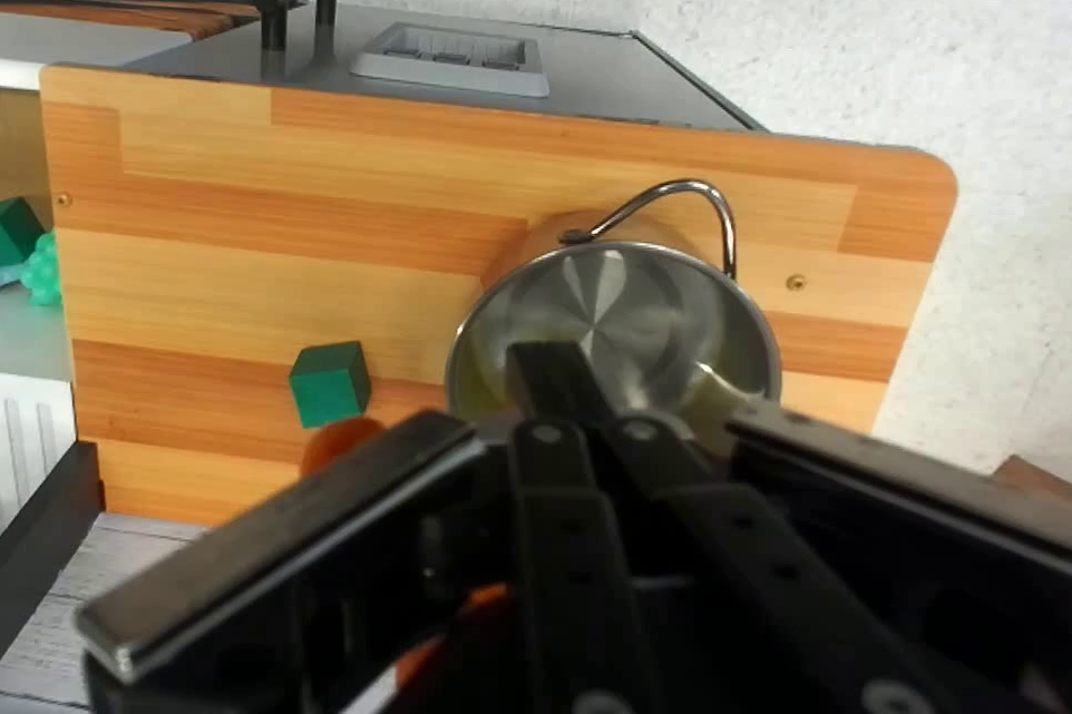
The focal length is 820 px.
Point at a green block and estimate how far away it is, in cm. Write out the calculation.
Position in the image: (330, 381)
Endpoints: (292, 392), (366, 373)
Size in the image = √((366 - 292)² + (392 - 373)²) = 76 px
Physical size ≈ 3.5 cm
Distance from the camera = focal length × physical size / size in the image = 820 × 3.5 / 76 = 37.8 cm
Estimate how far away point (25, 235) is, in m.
0.474
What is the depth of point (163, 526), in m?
0.444
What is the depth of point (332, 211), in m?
0.364
